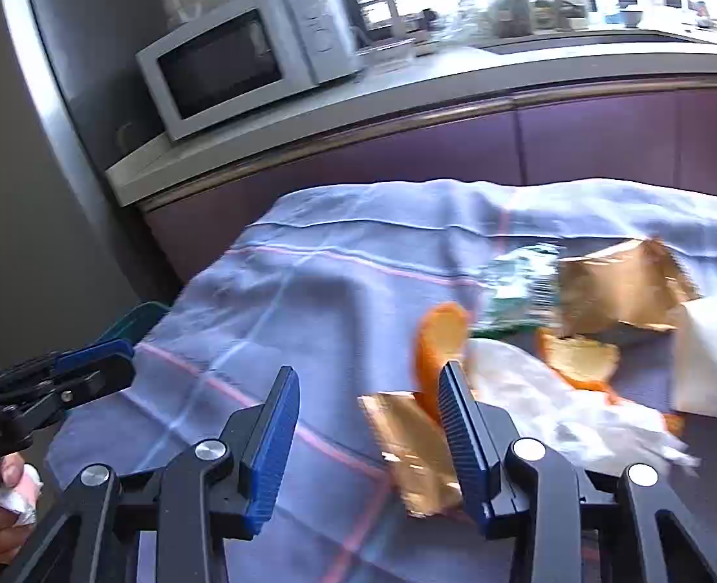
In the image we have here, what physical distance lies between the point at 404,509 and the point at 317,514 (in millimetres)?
44

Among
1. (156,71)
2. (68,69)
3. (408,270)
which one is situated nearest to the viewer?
(408,270)

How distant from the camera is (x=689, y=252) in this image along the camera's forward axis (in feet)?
0.705

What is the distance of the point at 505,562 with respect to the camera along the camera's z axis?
130 mm

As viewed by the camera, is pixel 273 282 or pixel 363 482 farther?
pixel 273 282

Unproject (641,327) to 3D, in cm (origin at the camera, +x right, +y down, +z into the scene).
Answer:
(15.6, 2.1, 17.9)

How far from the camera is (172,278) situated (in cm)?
84.2

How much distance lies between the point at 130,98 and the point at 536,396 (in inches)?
39.10

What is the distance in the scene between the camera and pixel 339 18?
67.9 cm

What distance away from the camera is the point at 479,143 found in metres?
0.587

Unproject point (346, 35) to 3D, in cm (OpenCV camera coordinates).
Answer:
(-2.7, -53.1, 70.3)

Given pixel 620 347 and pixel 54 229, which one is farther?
pixel 54 229

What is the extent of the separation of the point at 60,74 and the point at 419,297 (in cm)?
79.7

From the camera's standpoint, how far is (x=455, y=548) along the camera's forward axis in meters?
0.143

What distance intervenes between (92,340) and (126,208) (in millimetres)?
359

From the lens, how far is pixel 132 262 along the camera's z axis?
728 mm

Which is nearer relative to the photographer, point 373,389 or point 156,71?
point 373,389

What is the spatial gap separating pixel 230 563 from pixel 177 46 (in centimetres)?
90.4

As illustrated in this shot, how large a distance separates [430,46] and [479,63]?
36.6 cm

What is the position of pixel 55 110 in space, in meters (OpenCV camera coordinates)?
(-0.572, -0.330, 0.523)

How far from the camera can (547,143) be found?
0.572 m

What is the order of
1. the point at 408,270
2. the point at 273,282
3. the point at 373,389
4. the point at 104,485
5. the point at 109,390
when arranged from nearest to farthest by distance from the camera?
the point at 104,485, the point at 109,390, the point at 373,389, the point at 408,270, the point at 273,282

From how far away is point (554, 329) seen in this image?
21.0 centimetres
